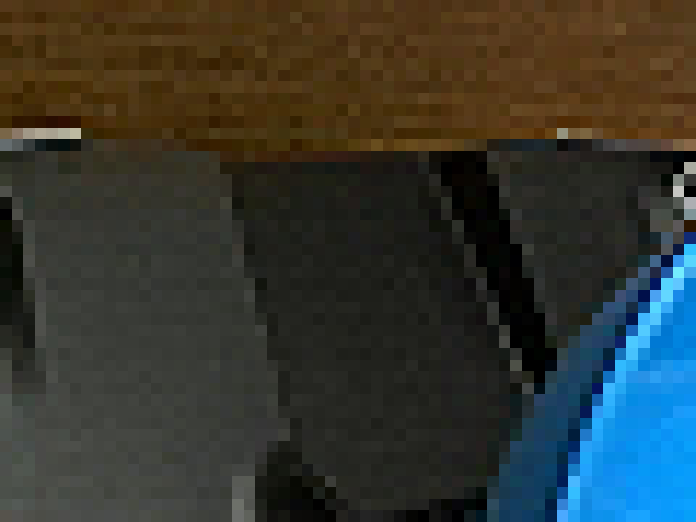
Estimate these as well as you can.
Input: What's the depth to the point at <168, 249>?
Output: 56.1cm
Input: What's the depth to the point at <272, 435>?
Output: 53.5cm
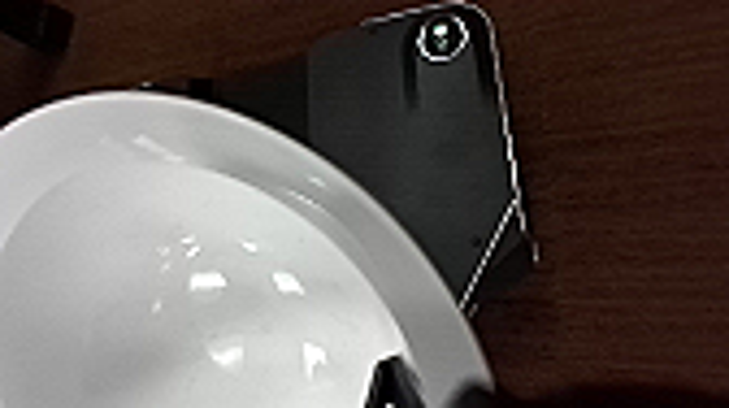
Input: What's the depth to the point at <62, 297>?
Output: 15.8cm
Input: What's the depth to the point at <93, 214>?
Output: 15.4cm
